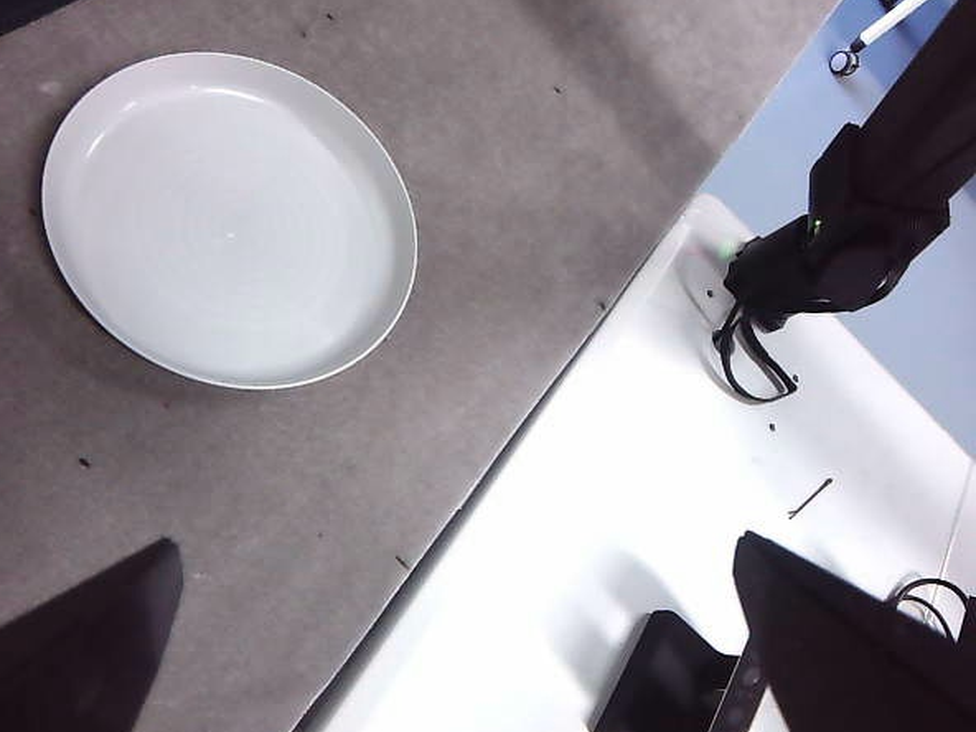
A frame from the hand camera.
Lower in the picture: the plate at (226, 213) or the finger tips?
the finger tips
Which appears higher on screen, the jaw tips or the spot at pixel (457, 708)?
the jaw tips
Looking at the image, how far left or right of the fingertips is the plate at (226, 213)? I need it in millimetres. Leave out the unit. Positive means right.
-125
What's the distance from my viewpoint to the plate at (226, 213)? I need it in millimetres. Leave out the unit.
396
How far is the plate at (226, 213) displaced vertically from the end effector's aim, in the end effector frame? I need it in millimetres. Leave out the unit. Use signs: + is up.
12
